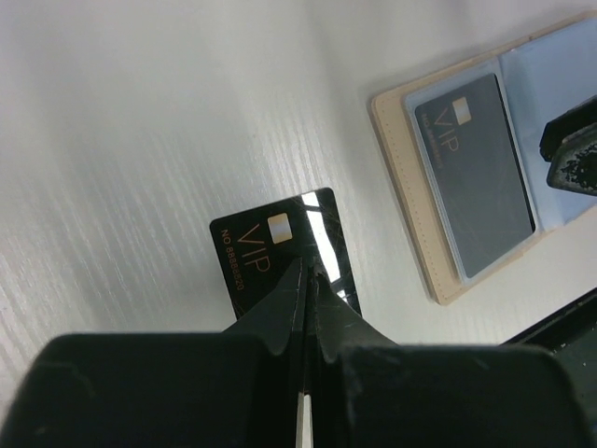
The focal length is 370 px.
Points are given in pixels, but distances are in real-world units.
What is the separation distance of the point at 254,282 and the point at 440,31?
142mm

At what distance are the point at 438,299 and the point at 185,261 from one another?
119 mm

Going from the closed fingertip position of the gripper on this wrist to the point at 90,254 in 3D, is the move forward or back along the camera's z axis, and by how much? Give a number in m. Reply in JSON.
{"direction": "back", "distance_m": 0.024}

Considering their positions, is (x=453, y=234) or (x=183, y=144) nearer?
(x=183, y=144)

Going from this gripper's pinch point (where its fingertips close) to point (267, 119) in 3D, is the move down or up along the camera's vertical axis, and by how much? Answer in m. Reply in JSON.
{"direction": "up", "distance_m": 0.060}

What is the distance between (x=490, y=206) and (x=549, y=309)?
0.283ft

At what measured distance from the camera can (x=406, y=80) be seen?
163 millimetres

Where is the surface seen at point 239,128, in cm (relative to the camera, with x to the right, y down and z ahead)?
(-2.4, -3.7, 13.9)

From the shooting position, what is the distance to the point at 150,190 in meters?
0.13

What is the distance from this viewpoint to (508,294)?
0.20 metres

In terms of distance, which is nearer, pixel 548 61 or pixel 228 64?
pixel 228 64

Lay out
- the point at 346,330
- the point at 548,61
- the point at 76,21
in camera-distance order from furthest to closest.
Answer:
1. the point at 548,61
2. the point at 76,21
3. the point at 346,330

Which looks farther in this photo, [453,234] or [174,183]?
[453,234]

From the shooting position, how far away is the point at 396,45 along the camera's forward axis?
0.16 m

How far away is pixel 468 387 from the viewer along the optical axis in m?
0.03

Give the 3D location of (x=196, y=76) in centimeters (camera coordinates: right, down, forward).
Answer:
(-3.9, -5.4, 13.2)

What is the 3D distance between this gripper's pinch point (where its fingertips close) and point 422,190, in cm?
6.6

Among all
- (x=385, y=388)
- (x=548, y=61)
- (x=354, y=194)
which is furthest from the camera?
(x=548, y=61)

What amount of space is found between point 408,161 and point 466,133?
0.109 feet

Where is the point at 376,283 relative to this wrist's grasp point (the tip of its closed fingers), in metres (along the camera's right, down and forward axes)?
(0.033, 0.008, 0.018)

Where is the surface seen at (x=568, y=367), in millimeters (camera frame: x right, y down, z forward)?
(161, 87, 219)

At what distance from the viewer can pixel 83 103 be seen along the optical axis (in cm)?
12.0

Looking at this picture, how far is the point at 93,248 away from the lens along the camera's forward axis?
125 millimetres

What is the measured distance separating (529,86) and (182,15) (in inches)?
6.59

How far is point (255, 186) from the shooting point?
14.3 cm

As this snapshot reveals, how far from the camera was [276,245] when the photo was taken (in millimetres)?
148

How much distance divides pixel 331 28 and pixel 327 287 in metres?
0.11
